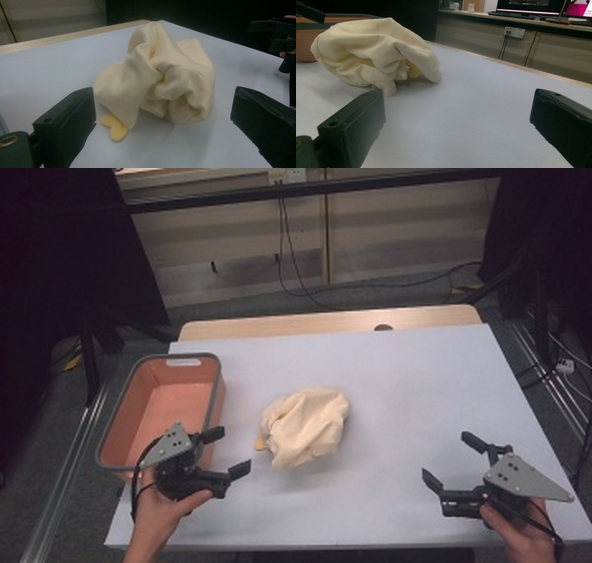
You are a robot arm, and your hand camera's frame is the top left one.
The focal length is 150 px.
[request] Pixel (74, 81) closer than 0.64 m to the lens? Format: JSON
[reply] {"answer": true}
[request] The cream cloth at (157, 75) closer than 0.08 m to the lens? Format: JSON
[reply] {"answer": false}
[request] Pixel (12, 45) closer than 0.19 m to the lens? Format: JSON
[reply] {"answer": false}
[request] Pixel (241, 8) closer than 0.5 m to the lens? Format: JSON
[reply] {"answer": false}
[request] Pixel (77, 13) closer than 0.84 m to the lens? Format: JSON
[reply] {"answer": false}
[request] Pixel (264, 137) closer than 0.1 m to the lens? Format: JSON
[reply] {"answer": true}
